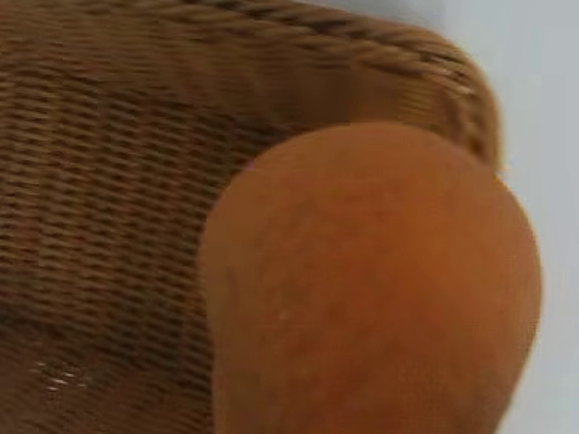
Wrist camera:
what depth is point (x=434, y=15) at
33 cm

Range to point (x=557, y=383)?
30 cm

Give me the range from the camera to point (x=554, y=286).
31 cm

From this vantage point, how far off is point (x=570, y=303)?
31 cm

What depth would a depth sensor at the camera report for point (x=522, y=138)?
32 cm

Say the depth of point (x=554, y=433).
30 cm

